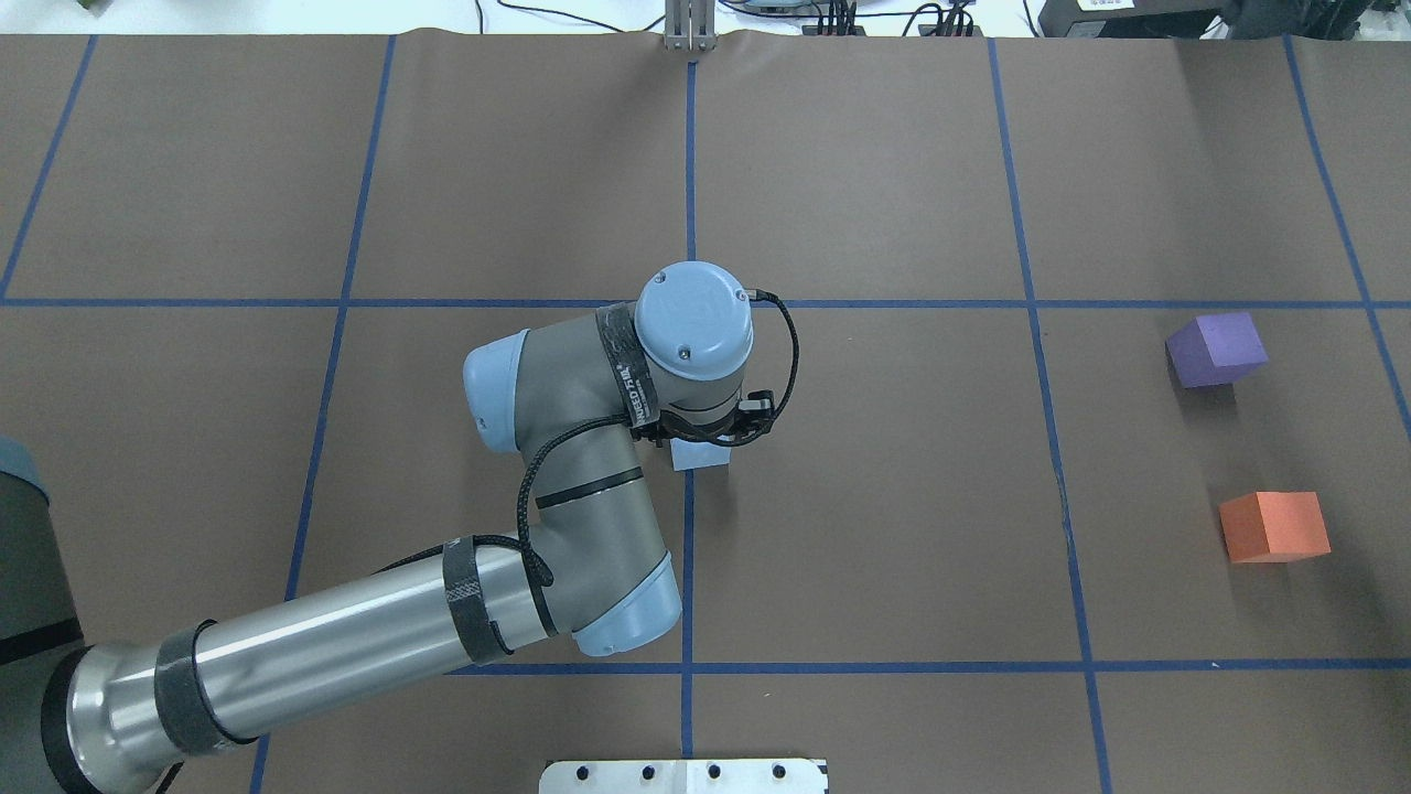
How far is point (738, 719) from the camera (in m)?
0.740
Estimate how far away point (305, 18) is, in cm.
118.1
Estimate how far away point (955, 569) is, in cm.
79.5
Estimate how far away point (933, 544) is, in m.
0.800
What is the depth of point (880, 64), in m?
1.028
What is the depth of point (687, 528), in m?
0.807
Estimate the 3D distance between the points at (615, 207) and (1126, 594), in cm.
71.1
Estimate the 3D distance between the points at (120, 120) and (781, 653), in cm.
104.2
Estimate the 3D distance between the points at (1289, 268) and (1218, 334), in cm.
20.5
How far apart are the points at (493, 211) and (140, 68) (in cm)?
53.5
